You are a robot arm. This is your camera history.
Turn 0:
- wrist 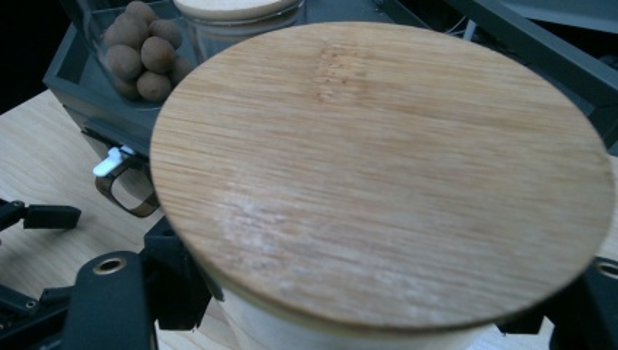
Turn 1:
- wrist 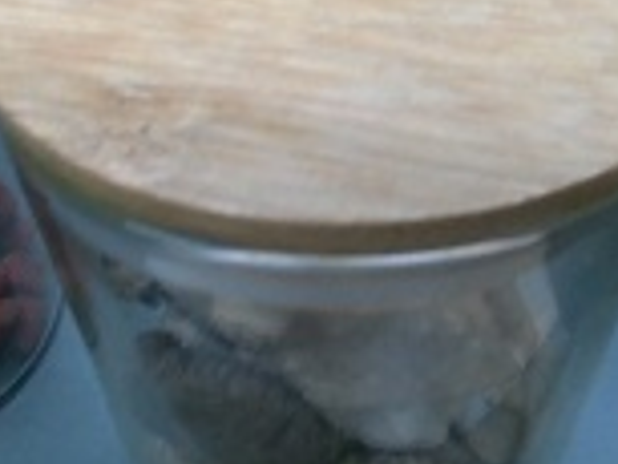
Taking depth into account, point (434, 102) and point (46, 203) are 0.032 m apart.
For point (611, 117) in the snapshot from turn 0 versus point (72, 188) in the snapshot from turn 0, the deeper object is point (72, 188) in the snapshot from turn 0.
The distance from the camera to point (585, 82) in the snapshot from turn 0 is 0.150 m.
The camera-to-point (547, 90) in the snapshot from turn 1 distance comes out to 0.062 m.
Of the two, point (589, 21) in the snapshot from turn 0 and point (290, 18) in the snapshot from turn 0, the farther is point (589, 21) in the snapshot from turn 0.
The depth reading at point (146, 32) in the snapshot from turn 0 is 0.210 m.
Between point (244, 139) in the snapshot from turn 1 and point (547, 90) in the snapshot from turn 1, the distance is 0.021 m.
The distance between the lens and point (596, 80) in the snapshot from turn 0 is 0.145 m.
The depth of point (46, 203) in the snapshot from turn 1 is 0.071 m.
